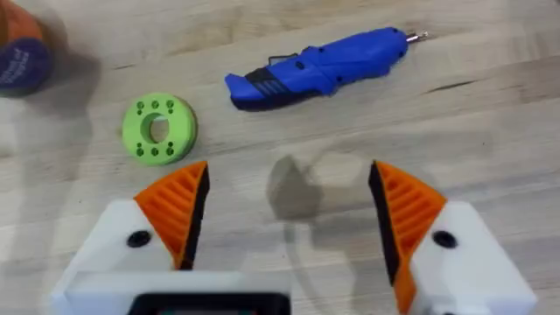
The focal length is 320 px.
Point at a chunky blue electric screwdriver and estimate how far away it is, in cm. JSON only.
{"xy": [308, 74], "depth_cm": 34.4}
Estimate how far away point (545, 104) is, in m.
0.350
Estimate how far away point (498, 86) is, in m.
0.358
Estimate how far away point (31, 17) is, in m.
0.410
